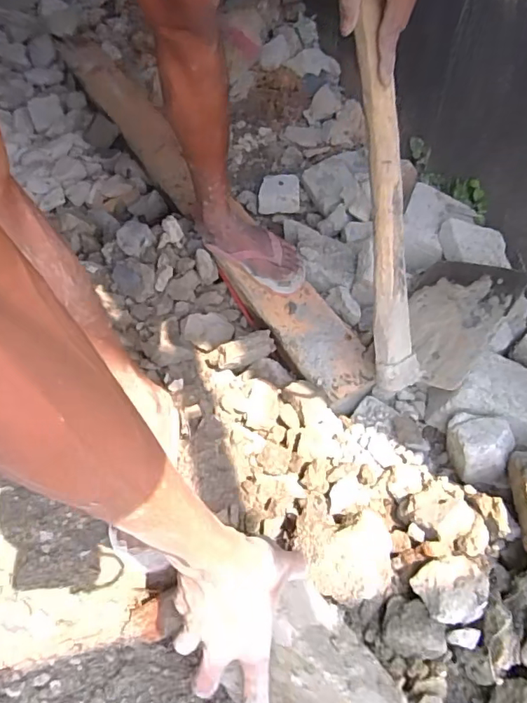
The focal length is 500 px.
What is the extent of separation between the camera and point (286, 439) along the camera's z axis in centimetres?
75.4

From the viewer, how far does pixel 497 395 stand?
0.724 m

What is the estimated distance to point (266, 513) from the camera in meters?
0.613

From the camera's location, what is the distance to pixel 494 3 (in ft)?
2.819

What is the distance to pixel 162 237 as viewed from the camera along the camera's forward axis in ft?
3.365

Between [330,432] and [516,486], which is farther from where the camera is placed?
[330,432]

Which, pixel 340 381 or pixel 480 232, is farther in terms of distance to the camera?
pixel 480 232

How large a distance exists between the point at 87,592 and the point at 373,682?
360mm

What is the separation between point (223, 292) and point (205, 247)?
0.321 ft

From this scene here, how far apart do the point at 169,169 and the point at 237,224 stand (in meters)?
0.381

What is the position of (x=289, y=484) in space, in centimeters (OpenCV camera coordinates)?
(3.5, 18.2, 68.4)

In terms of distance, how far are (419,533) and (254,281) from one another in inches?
21.33

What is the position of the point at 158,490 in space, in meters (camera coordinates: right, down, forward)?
(-0.062, 0.082, 0.295)

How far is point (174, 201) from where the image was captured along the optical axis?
1144 mm

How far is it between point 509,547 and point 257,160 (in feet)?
3.561

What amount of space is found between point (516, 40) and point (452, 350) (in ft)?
1.725

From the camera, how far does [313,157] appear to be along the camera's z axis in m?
1.307

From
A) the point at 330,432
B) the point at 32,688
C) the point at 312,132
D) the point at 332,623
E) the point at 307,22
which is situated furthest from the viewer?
the point at 307,22

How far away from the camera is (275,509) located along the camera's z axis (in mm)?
614

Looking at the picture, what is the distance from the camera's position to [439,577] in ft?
1.715

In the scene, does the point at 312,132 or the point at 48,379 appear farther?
the point at 312,132

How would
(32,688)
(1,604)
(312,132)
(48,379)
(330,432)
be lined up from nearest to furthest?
(48,379)
(32,688)
(1,604)
(330,432)
(312,132)

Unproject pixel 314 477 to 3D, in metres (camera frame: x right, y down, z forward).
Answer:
(0.068, 0.170, 0.676)
